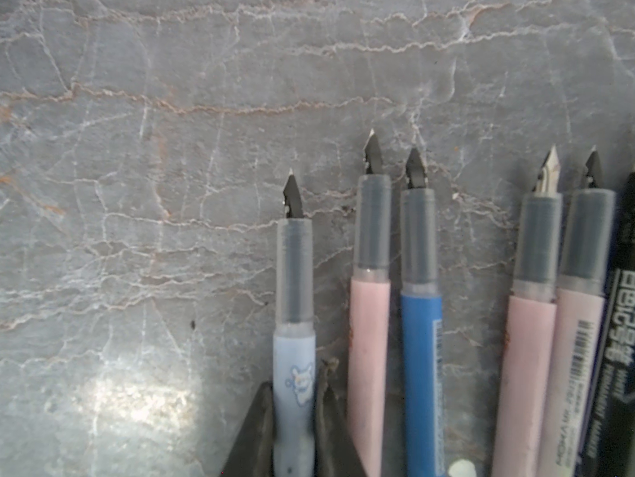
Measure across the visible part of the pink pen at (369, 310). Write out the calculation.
True size ~ 1.1 cm
Edges: (349, 309), (388, 311)
Apparent size = sqrt((388 - 349)**2 + (311 - 309)**2) = 39 px
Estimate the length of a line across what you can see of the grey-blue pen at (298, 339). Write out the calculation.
True size ~ 1.2 cm
Edges: (273, 339), (315, 339)
Apparent size = 315 - 273 = 42 px
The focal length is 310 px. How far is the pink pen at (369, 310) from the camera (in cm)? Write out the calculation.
Depth = focal length * true size / apparent size = 310 * 1.1 / 39 = 8.7 cm
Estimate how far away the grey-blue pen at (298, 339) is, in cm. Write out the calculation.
Depth = focal length * true size / apparent size = 310 * 1.2 / 42 = 8.9 cm
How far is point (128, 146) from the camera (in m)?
0.10
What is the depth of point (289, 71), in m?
0.10
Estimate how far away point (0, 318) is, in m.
0.10
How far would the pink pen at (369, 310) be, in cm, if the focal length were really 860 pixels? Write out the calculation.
Depth = focal length * true size / apparent size = 860 * 1.1 / 39 = 24.3 cm
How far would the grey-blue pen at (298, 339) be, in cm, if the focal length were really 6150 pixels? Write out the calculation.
Depth = focal length * true size / apparent size = 6150 * 1.2 / 42 = 175.7 cm
